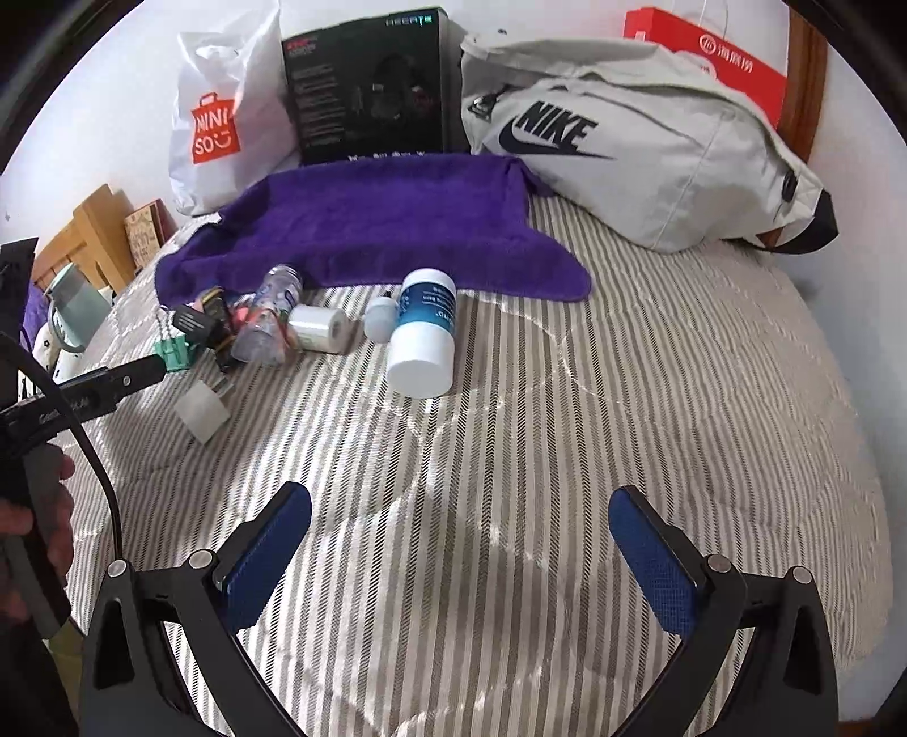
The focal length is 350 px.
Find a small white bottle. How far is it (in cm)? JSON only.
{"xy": [380, 317], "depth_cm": 20.9}
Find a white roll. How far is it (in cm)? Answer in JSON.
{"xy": [318, 329], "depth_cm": 19.7}
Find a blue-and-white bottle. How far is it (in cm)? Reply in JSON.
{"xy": [424, 335], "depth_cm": 17.8}
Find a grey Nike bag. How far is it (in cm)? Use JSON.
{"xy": [634, 148], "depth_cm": 22.0}
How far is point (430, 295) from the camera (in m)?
0.196
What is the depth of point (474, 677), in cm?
11.1
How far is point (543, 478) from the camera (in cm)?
16.5
